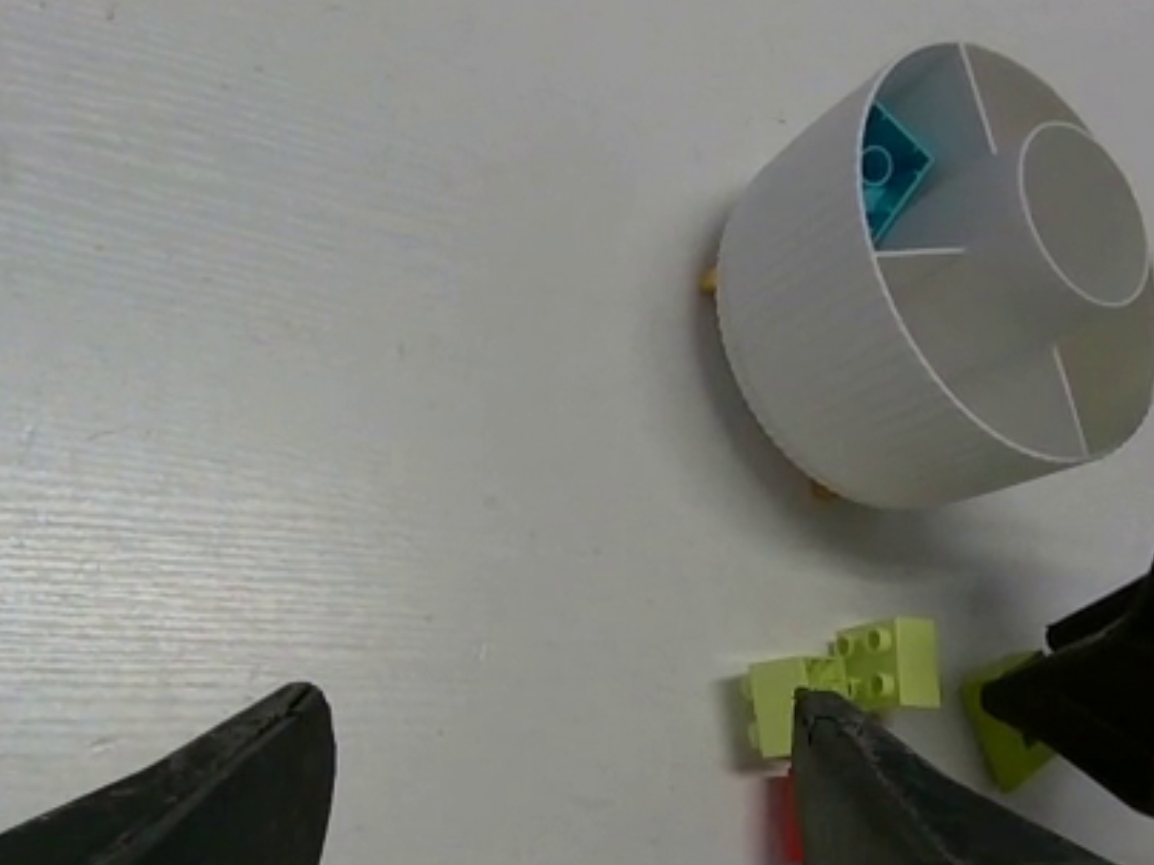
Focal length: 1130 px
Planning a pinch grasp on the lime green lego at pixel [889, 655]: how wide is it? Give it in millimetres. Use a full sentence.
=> The lime green lego at pixel [889, 655] has a width of 32 millimetres.
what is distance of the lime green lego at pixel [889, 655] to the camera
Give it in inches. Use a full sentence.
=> The camera is separated from the lime green lego at pixel [889, 655] by 15.5 inches.
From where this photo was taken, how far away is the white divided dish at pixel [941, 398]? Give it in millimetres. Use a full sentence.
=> The white divided dish at pixel [941, 398] is at a depth of 335 millimetres.
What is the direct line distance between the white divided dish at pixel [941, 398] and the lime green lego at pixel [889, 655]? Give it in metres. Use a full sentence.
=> distance from the white divided dish at pixel [941, 398] to the lime green lego at pixel [889, 655] is roughly 0.100 metres
